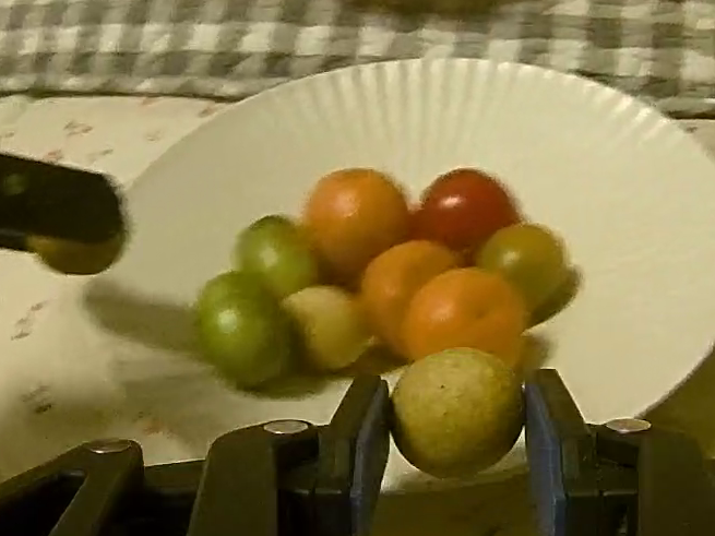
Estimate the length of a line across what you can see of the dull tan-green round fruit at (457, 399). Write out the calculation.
Physical span ≈ 2.2 cm
Opposite edges: (457, 349), (457, 477)
Span in the image = 477 - 349 = 128 px
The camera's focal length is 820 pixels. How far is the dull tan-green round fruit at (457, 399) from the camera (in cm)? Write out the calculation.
Distance from the camera = focal length × physical span / span in the image = 820 × 2.2 / 128 = 14.1 cm
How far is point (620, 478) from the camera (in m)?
0.095
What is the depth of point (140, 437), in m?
0.235
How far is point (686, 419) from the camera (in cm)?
23.3
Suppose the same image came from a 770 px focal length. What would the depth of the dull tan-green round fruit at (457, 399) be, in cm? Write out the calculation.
Distance from the camera = focal length × physical span / span in the image = 770 × 2.2 / 128 = 13.2 cm
